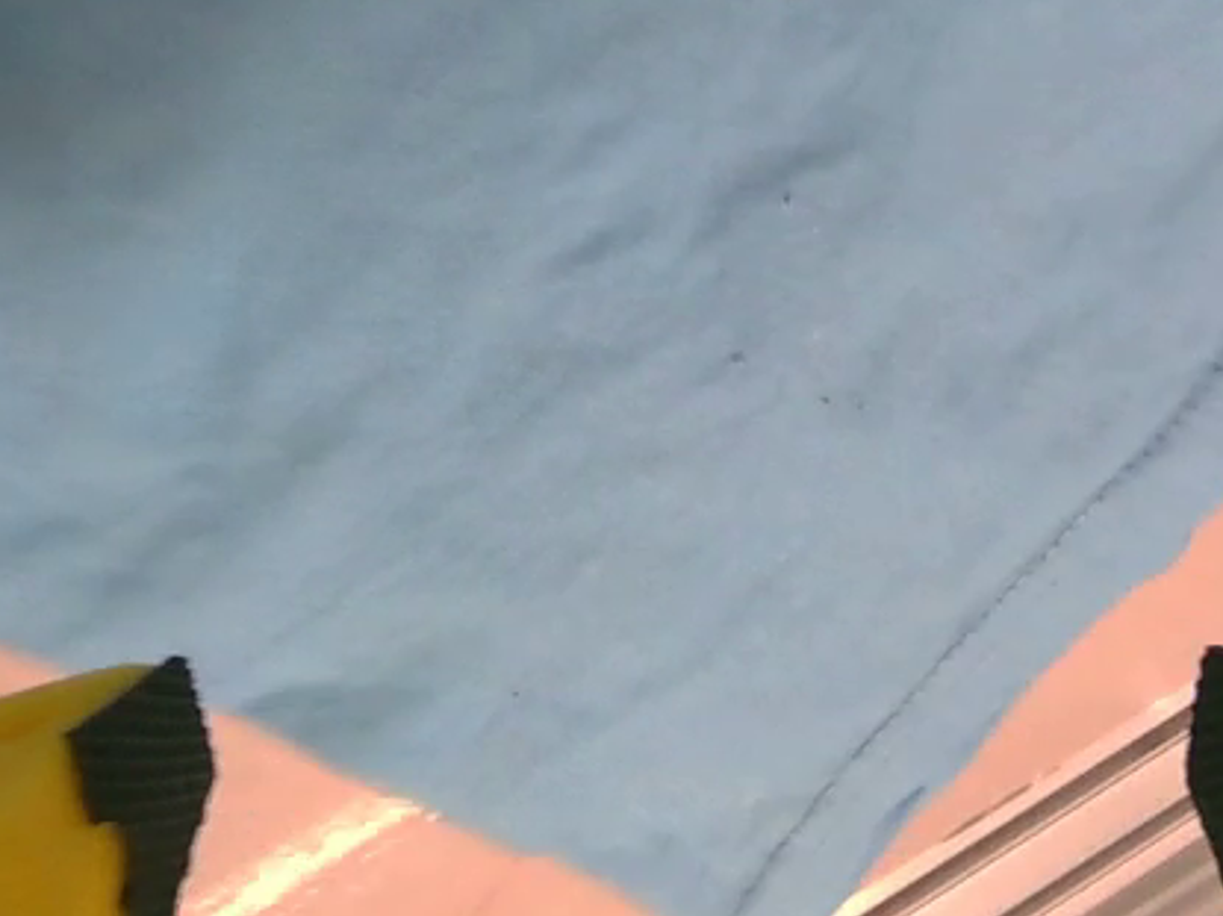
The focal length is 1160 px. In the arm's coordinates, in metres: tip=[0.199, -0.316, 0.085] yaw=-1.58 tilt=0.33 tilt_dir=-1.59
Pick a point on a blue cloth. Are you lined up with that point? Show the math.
Blue cloth: at (570, 181)
Spot straight below the gripper: (512, 328)
Error right in the picture ≈ 0.009 m
Error up in the picture ≈ 0.020 m
Picture right, in the arm's axes = (cos(yaw), sin(yaw)) = (cos(-1.58), sin(-1.58)) = (-0.009, -1.000)
Picture up, in the arm's axes = (-sin(yaw), cos(yaw)) = (1.000, -0.009)
Move = error right × picture right + error up × picture up = 0.009 × (-0.009, -1.000) + 0.020 × (1.000, -0.009) = (0.020, -0.009) m
New position = tip + move = (0.199, -0.316) + (0.020, -0.009) = (0.219, -0.325) m
Length of the move = √(0.020² + (-0.009)²) = 0.022 m
Lined up (within 0.02 m)? 0.022 ≥ 0.02, so no
